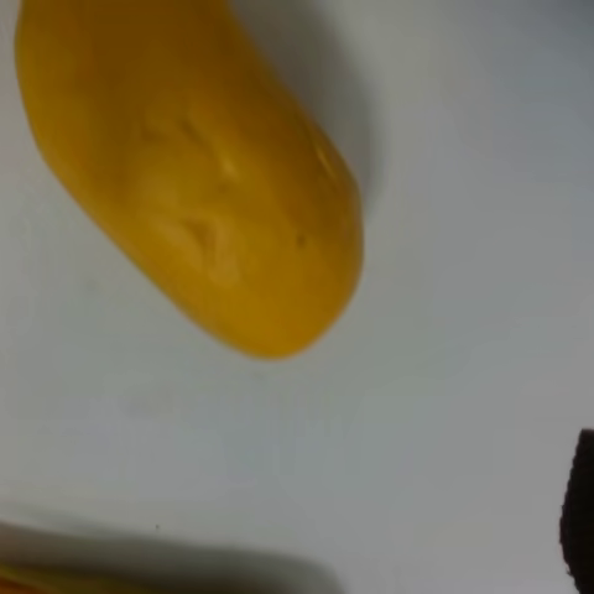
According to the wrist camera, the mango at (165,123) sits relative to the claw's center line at 49 mm up.
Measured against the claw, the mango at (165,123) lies left.
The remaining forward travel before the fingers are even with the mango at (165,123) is 57 mm.
